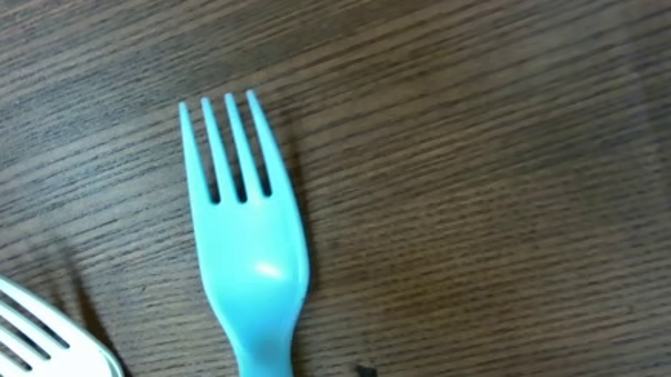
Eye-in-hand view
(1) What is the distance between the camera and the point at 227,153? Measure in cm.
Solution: 11.9
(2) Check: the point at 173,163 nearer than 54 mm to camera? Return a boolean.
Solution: false
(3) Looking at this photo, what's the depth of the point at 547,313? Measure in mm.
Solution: 118
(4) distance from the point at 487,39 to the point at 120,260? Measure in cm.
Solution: 10.2
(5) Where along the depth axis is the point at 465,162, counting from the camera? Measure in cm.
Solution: 11.7
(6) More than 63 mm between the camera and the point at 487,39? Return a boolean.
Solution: true
